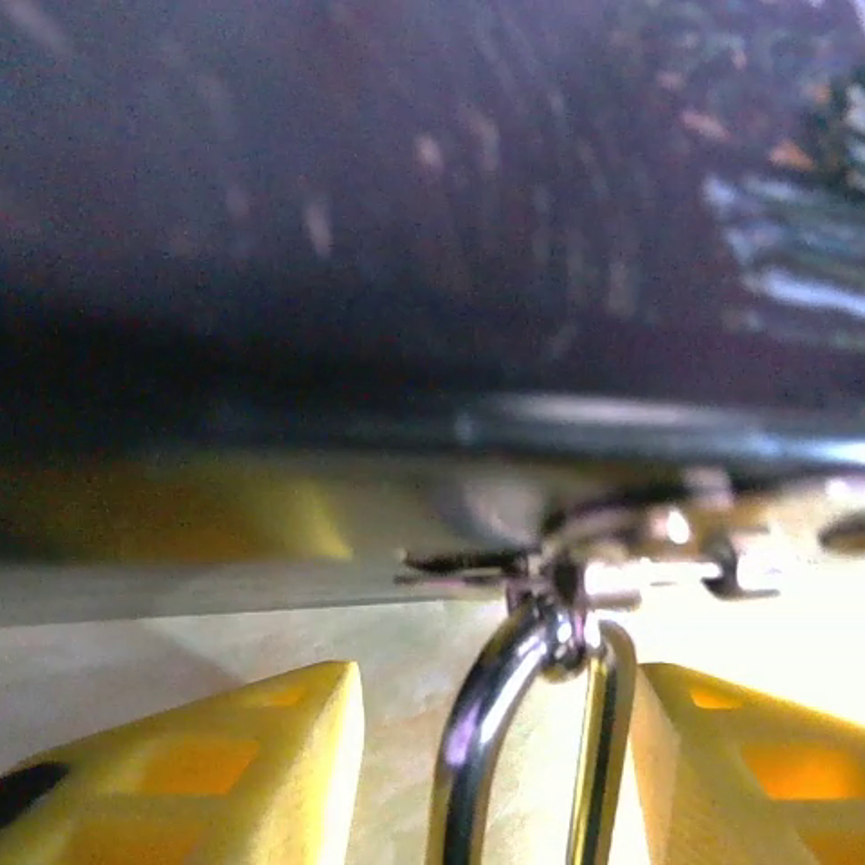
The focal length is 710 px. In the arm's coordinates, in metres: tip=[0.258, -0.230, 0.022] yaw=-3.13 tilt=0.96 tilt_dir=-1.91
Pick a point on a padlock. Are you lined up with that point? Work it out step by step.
Padlock: at (604, 757)
Where the gripper would land if it went straight down: (457, 658)
Gap right in the image ~ 0.013 m
Gap up in the image ~ -0.012 m
Image right, in the arm's axes = (cos(yaw), sin(yaw)) = (cos(-3.13), sin(-3.13)) = (-1.000, -0.012)
Image up, in the arm's axes = (-sin(yaw), cos(yaw)) = (0.012, -1.000)
Move = gap right * image right + gap up * image up = 0.013 * (-1.000, -0.012) + (-0.012) * (0.012, -1.000) = (-0.013, 0.012) m
Target = tip + move = (0.258, -0.230) + (-0.013, 0.012) = (0.245, -0.218) m
Length of the move = sqrt((-0.013)**2 + 0.012**2) = 0.018 m
Lined up (within 0.02 m)? 0.018 < 0.02, so yes
